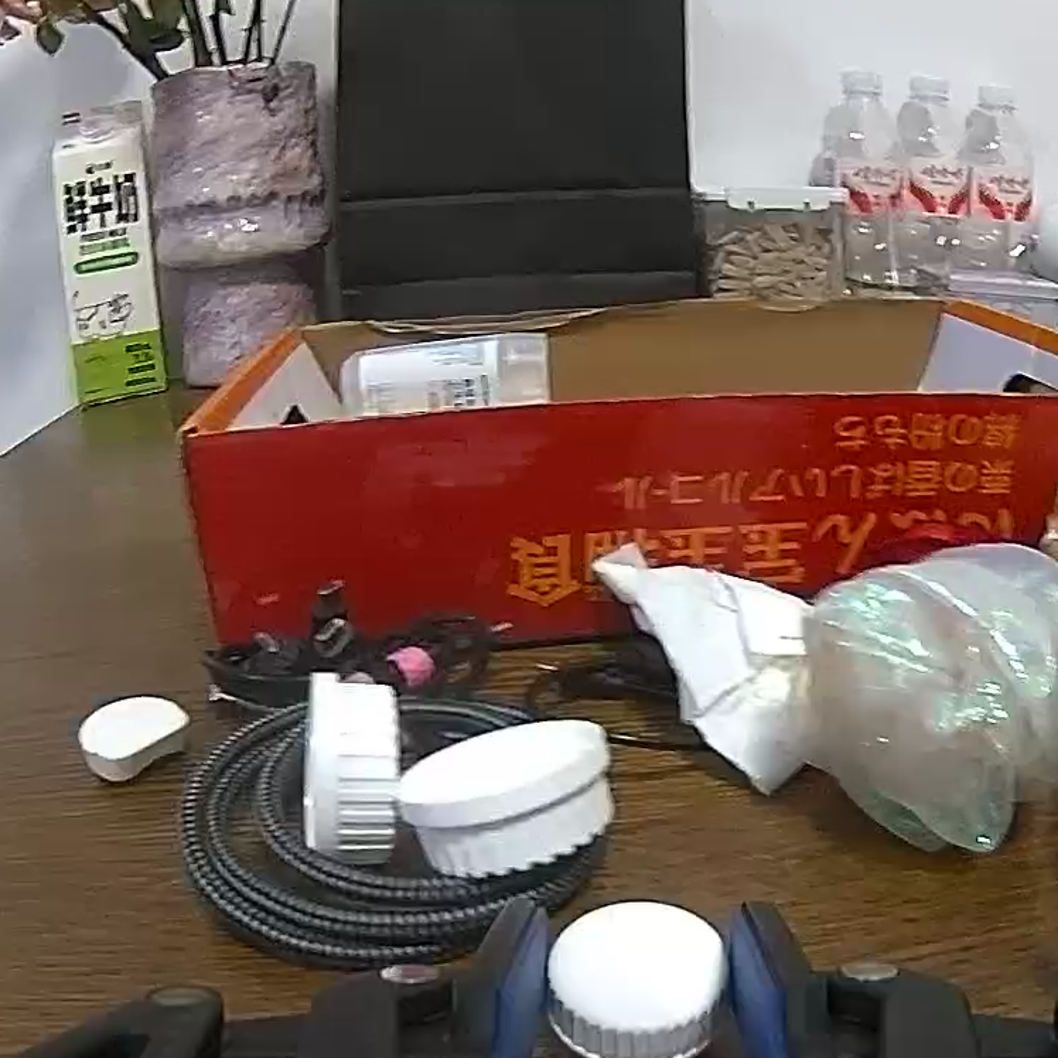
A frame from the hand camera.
(1) Looking at the picture, would you say the small lid located at (631,969) is left or right of the white screw cap located at (348,713)?
Solution: Right
(2) To place the cardboard box located at (748,439) at the horizontal centre of the image, should we move it left or right?
Solution: Left
(3) Does moving the small lid located at (631,969) to where the white screw cap located at (348,713) is mean moving it farther from the camera or closer to the camera?
Solution: Farther
(4) Which is it for the small lid located at (631,969) to reach the cardboard box located at (748,439): farther from the camera, or closer to it?
Solution: Farther
(5) Toward the cardboard box located at (748,439) in the image: is the white screw cap located at (348,713) moved up or down?
Solution: Up
(6) Does the white screw cap located at (348,713) come in wider than 30 mm? (Y/N)
Solution: N
